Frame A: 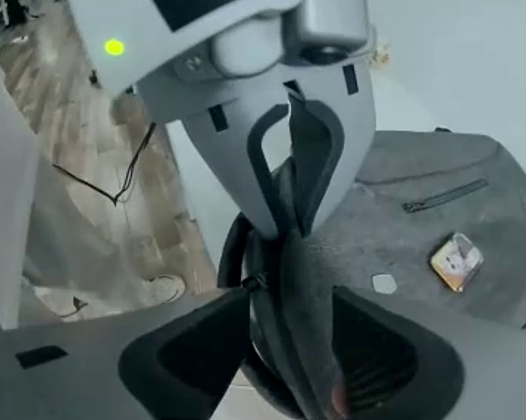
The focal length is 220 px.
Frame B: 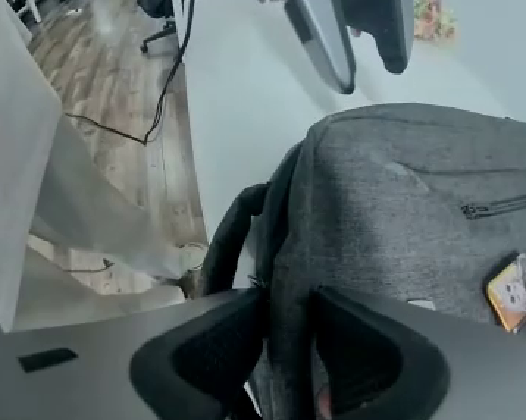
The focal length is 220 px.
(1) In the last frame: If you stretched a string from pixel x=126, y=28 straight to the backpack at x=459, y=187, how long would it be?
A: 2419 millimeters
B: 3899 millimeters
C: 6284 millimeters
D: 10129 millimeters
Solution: A: 2419 millimeters
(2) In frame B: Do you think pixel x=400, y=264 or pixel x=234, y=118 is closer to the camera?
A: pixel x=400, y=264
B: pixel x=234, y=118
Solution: A: pixel x=400, y=264
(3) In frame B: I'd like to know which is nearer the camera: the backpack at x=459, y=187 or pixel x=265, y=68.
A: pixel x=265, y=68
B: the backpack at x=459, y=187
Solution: B: the backpack at x=459, y=187
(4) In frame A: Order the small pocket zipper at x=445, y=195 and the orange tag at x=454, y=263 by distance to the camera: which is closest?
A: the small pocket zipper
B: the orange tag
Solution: B: the orange tag
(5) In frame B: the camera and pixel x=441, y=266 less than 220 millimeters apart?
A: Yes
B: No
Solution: A: Yes
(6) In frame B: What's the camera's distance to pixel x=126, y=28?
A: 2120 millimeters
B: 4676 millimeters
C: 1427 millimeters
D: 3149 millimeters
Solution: C: 1427 millimeters
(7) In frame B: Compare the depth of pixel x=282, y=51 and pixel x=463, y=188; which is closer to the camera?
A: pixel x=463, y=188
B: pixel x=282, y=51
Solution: A: pixel x=463, y=188
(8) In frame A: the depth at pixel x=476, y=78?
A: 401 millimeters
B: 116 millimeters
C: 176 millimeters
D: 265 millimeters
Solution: A: 401 millimeters
